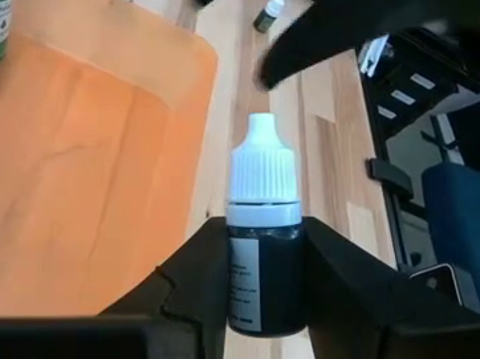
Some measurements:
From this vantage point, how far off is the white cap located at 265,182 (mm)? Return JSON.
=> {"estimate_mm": 95}
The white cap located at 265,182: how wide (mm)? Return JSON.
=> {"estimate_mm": 14}
